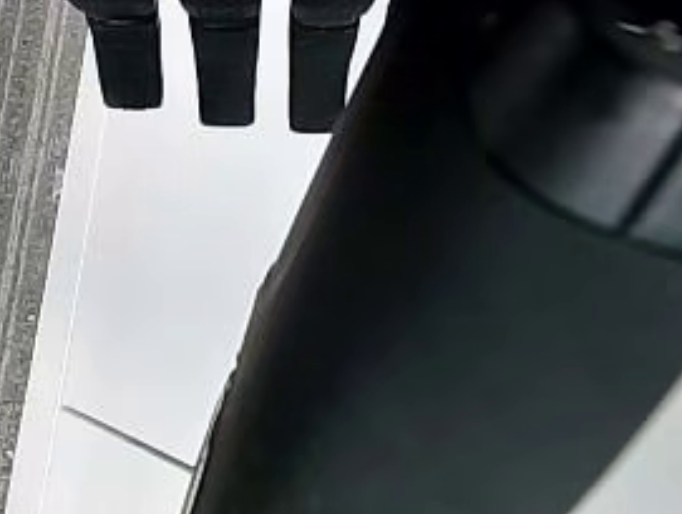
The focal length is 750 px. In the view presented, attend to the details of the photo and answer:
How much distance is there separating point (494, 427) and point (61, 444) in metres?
0.537

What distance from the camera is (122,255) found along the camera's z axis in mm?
520

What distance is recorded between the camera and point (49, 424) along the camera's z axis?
566 mm

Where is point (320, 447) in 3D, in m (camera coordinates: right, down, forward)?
(-0.002, 0.016, 0.068)

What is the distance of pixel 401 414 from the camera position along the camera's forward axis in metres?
0.064

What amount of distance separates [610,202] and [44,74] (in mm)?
669

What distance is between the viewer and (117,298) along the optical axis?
51.4cm

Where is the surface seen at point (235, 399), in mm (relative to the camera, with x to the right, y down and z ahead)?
(-11, 14, 76)

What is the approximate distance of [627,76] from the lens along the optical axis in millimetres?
46

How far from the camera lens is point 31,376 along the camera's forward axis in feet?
2.020

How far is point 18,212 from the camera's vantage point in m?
0.624

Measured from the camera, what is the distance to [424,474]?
69 mm

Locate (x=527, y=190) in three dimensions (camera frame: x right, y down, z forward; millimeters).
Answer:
(12, -5, 51)

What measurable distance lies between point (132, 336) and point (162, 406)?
6.4cm

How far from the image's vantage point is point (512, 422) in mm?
64
